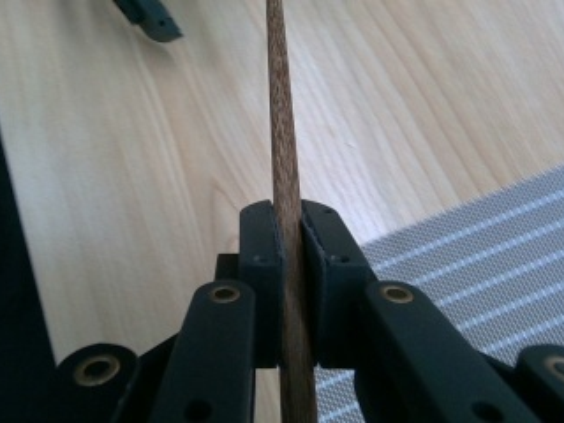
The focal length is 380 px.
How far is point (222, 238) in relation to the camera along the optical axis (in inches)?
7.41

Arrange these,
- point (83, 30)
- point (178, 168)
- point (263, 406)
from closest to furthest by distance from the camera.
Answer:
point (263, 406) → point (178, 168) → point (83, 30)

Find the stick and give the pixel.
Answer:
(279,106)

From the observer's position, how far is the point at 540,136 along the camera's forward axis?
20.6 cm

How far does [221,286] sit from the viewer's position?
0.073 m

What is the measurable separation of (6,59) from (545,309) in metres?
0.314

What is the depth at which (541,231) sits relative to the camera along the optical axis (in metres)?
0.193

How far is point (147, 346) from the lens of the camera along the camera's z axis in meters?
0.173

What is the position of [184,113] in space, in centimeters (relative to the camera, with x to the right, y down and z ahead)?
(-5.4, -5.3, 20.5)

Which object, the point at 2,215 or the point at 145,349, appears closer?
the point at 145,349

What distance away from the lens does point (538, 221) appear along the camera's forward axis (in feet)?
0.638

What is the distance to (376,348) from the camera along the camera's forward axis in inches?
2.63

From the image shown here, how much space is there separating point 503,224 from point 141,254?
17.7 centimetres

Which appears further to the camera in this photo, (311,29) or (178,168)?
(311,29)

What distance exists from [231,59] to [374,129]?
0.089m

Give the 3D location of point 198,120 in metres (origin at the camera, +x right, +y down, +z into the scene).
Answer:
(-0.046, -0.049, 0.204)

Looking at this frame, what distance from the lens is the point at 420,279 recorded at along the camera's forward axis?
0.609 ft

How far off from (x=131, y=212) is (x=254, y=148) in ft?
0.234
